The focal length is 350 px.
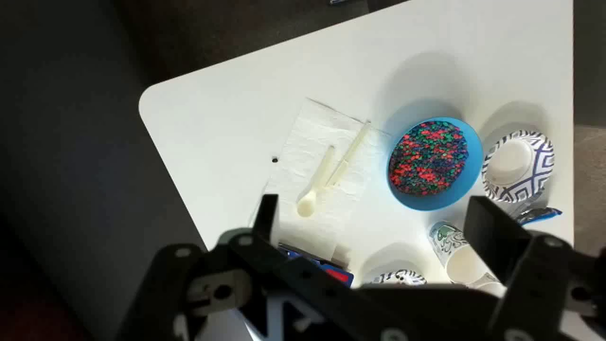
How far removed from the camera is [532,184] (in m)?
0.69

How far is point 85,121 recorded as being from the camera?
0.79m

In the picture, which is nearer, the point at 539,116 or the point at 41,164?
the point at 539,116

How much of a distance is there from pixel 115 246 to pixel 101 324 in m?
0.27

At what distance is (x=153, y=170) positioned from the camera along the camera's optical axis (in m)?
0.86

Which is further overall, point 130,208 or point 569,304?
point 130,208

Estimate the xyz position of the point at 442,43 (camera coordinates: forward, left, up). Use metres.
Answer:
(0.592, -0.233, 0.219)

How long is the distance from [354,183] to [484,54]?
32.1 cm

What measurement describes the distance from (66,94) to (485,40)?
855mm

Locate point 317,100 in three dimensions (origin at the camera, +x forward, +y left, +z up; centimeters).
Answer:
(60.1, -2.1, 12.5)

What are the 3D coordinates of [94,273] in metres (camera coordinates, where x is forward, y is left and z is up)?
(0.933, 0.565, -0.274)

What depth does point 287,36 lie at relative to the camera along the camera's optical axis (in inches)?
47.90

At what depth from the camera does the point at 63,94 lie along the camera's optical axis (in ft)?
2.51

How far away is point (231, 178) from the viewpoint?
63.4cm

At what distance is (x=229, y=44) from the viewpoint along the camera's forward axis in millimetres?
1203

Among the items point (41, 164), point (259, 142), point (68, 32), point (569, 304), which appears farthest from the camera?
point (41, 164)

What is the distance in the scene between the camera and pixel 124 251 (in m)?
0.92

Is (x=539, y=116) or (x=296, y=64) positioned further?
(x=539, y=116)

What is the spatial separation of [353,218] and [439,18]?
389 millimetres

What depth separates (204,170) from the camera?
2.042 ft

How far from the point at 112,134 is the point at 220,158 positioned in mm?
361

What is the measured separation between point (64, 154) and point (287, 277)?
35.77 inches

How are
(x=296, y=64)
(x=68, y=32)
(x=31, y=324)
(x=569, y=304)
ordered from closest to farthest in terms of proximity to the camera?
(x=569, y=304), (x=296, y=64), (x=68, y=32), (x=31, y=324)
